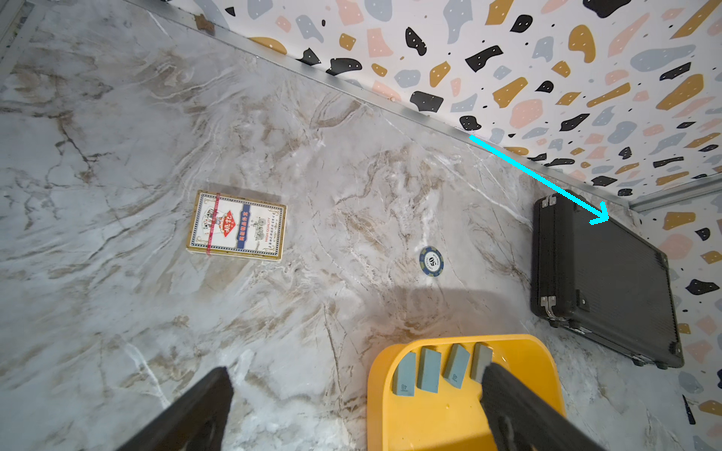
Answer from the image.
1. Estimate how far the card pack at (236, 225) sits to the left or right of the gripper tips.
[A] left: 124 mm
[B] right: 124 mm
A
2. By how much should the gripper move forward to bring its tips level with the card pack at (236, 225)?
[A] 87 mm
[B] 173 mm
B
